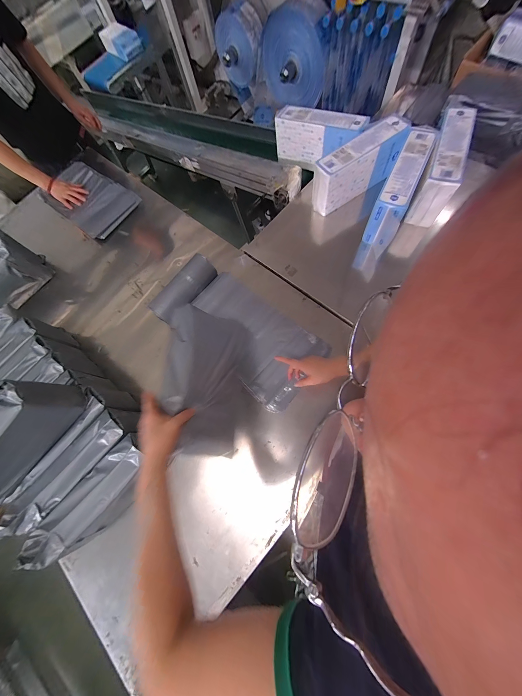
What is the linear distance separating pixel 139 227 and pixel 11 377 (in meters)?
0.72

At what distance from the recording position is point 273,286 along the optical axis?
0.90 meters

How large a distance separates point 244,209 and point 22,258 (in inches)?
40.42

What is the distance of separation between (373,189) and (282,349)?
2.488 feet

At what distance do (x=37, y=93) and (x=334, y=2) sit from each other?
1.32 meters

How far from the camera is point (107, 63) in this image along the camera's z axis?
1.44 m

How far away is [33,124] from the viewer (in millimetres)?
928

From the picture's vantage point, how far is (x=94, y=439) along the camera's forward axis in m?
0.58

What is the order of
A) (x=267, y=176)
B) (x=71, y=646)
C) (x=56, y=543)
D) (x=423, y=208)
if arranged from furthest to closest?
(x=71, y=646), (x=267, y=176), (x=423, y=208), (x=56, y=543)

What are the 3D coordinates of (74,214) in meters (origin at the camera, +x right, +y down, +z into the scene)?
(-0.818, -0.585, 1.004)

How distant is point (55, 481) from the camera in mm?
558

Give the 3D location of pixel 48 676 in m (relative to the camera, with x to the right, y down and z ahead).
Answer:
(-1.073, 1.663, 1.157)

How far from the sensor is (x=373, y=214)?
71.0 centimetres

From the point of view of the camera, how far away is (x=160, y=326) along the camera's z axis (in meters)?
0.86

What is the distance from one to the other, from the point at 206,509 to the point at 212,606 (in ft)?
0.65

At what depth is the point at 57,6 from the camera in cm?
138.3

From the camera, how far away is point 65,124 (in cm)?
103.1

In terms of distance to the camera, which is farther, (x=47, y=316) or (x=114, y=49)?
(x=114, y=49)

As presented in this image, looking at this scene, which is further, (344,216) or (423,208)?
(344,216)

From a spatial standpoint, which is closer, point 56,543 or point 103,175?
point 56,543

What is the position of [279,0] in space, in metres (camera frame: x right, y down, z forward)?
(0.091, -1.686, 1.111)

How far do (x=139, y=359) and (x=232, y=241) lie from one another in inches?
65.07

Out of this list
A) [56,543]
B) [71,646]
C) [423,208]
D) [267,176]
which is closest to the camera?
[56,543]
